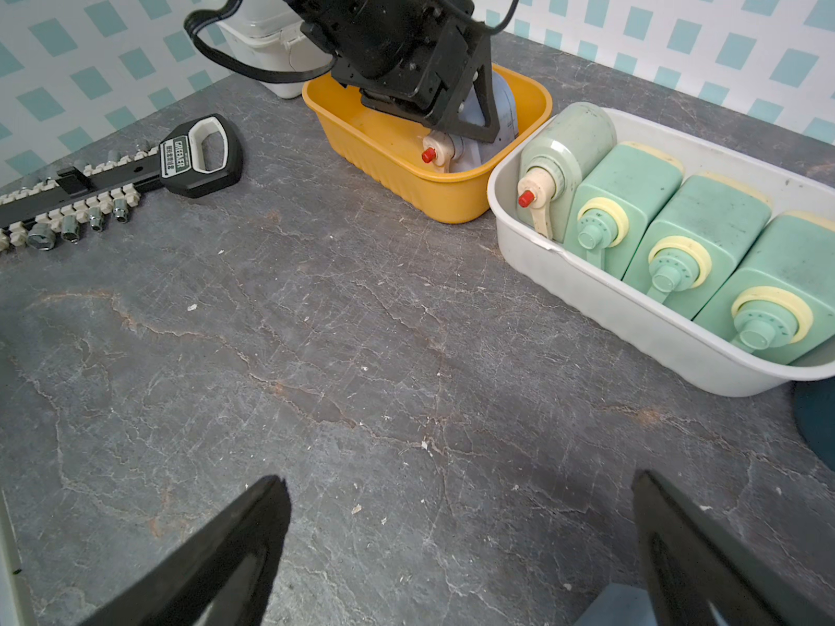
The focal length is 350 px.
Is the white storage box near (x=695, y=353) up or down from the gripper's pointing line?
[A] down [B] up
A
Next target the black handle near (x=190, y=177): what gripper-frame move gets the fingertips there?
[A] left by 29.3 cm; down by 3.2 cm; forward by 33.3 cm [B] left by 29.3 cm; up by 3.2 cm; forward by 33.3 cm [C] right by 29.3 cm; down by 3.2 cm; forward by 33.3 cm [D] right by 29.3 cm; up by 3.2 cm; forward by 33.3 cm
B
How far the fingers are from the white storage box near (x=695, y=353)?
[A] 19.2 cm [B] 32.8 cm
A
